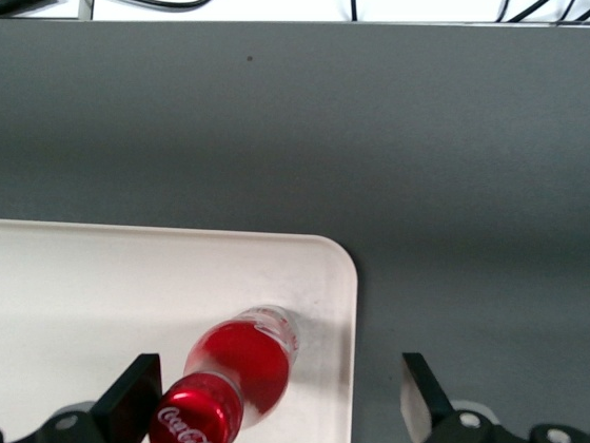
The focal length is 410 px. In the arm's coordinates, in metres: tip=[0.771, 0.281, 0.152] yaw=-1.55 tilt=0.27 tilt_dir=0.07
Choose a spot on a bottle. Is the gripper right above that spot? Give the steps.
Bottle: at (232, 384)
Spot straight below the gripper: (284, 342)
Offset right in the picture ≈ -0.015 m
Offset up in the picture ≈ -0.005 m
Picture right, in the arm's axes = (cos(yaw), sin(yaw)) = (cos(-1.55), sin(-1.55)) = (0.021, -1.000)
Picture up, in the arm's axes = (-sin(yaw), cos(yaw)) = (1.000, 0.021)
Move = offset right × picture right + offset up × picture up = -0.015 × (0.021, -1.000) + (-0.005) × (1.000, 0.021) = (-0.005, 0.015) m
New position = tip + move = (0.771, 0.281) + (-0.005, 0.015) = (0.766, 0.296) m
Distance to move = √((-0.005)² + 0.015²) = 0.016 m
Lined up (within 0.02 m)? 0.016 < 0.02, so yes
